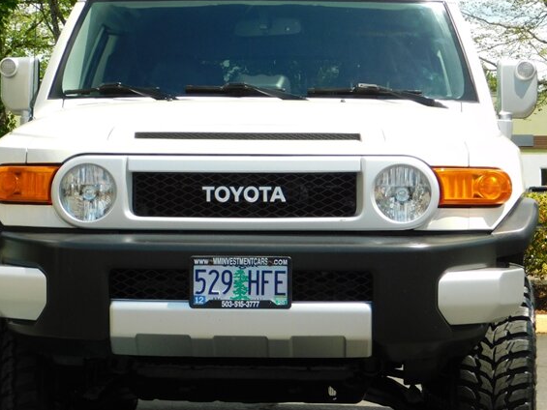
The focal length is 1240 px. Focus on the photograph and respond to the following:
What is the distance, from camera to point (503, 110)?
533cm

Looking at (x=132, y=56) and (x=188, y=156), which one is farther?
(x=132, y=56)

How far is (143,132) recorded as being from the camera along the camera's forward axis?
14.1ft

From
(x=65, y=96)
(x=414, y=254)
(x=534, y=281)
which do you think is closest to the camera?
(x=414, y=254)

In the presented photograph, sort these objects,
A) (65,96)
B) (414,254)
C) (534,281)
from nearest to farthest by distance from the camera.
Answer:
(414,254)
(65,96)
(534,281)

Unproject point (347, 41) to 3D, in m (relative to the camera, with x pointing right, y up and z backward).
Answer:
(0.32, 0.72, -5.41)

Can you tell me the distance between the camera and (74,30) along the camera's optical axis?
216 inches

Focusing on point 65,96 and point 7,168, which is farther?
point 65,96

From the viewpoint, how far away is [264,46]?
5391 millimetres

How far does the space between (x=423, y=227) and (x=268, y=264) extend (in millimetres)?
551

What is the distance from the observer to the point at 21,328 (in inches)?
167

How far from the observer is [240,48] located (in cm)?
540

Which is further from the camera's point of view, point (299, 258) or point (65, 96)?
point (65, 96)

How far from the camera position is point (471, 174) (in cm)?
425

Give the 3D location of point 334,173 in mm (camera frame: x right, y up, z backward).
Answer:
(207, 107, -4213)

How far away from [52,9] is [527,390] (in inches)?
385

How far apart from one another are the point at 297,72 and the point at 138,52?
0.71 metres

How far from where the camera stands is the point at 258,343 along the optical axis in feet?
13.5

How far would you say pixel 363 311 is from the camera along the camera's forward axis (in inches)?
160

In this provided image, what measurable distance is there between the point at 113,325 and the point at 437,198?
1.16m

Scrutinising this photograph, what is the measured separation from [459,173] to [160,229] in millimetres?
1037

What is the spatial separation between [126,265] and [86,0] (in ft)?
6.45

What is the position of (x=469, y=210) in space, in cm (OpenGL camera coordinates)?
(67, -2, -425)
